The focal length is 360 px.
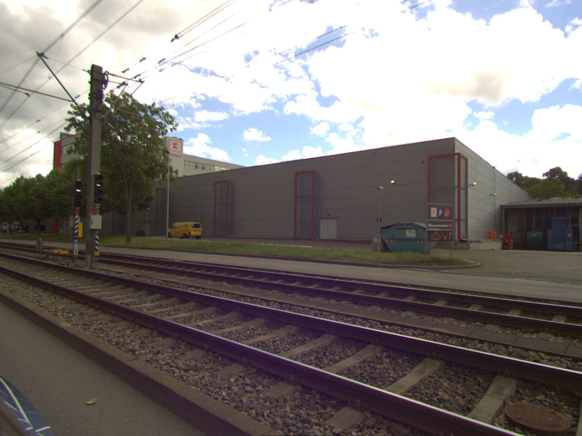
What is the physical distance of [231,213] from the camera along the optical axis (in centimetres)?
4943

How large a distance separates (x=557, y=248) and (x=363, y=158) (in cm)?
2378

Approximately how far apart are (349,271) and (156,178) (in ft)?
97.3

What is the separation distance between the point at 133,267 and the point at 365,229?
1039 inches

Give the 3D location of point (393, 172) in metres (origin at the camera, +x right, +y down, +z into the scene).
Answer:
(9.86, -4.31, 34.78)

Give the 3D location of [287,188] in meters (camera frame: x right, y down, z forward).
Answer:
(-0.32, -3.47, 43.06)

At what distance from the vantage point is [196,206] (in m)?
54.4

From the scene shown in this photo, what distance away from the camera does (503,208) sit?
48.7 m

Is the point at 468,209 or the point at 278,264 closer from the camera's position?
the point at 278,264

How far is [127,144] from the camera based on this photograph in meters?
36.1

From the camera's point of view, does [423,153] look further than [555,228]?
No

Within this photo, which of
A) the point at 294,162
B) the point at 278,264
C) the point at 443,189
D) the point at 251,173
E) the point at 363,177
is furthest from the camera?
the point at 251,173

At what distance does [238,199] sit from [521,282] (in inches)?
1569

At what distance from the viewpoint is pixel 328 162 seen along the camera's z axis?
3948cm

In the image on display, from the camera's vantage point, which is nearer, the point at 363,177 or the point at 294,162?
the point at 363,177

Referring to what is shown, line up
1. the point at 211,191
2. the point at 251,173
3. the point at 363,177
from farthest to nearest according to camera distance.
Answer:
the point at 211,191, the point at 251,173, the point at 363,177

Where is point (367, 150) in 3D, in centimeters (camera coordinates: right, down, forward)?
(780, -667, 3650)

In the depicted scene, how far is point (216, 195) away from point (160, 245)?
19.2 metres

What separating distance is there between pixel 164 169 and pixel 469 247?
30636mm

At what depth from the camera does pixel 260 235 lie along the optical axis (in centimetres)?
4568

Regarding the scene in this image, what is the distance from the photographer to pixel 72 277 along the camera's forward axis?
11.2 metres

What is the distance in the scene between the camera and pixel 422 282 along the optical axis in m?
11.0

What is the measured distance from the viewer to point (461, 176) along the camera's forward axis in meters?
30.7
